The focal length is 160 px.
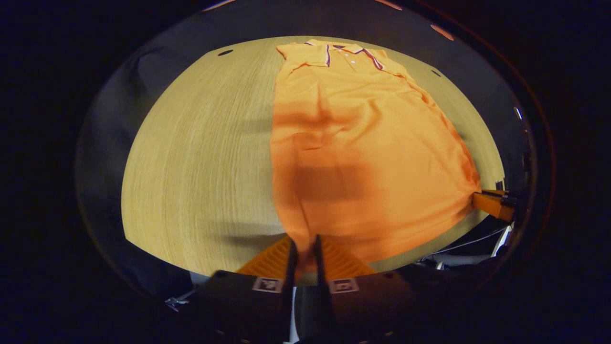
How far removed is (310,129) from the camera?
6.59 inches

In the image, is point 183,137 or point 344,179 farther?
point 183,137

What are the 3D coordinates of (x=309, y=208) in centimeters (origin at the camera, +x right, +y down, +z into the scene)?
(0.4, 3.7, 14.2)

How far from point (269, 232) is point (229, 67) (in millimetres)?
392

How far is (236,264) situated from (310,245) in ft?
0.269

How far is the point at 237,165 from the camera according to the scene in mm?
156

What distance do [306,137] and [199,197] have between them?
145 mm

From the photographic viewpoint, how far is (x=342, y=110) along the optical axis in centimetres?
17.9

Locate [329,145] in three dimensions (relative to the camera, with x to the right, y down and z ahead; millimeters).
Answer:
(27, -36, 161)

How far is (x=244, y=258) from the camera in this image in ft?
0.406

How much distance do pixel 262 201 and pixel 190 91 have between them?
0.327 metres

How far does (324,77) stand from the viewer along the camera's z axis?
206mm

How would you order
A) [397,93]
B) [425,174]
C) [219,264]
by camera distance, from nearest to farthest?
[219,264]
[425,174]
[397,93]

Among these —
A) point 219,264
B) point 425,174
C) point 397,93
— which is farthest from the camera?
point 397,93

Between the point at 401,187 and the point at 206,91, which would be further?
the point at 206,91

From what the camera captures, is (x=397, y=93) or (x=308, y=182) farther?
(x=397, y=93)

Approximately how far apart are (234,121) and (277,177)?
0.364 ft

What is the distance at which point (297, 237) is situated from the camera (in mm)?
133

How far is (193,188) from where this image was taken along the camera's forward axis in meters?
0.146

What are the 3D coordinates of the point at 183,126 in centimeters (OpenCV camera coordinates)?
(-19.7, -8.8, 17.9)

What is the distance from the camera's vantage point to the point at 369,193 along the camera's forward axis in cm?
14.6

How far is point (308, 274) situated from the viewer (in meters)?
0.123

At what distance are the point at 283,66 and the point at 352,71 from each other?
13.3 centimetres
